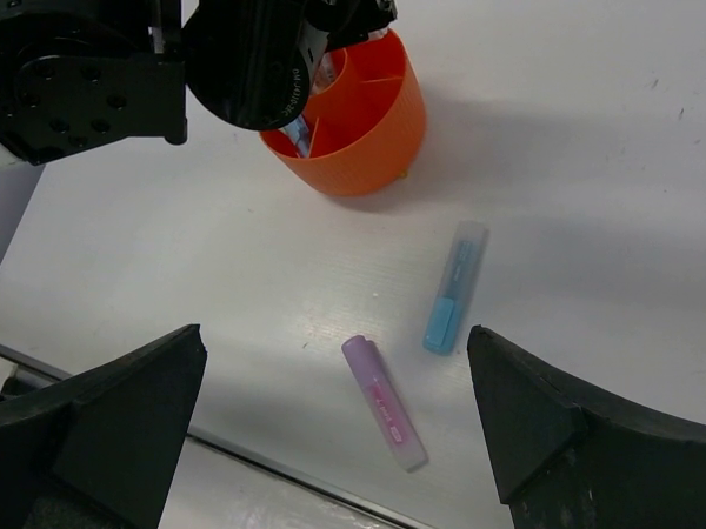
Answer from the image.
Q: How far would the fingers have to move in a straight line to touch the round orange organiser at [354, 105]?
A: 11.7 inches
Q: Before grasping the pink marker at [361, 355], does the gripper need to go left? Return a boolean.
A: False
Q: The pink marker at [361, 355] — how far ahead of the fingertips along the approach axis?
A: 5.1 inches
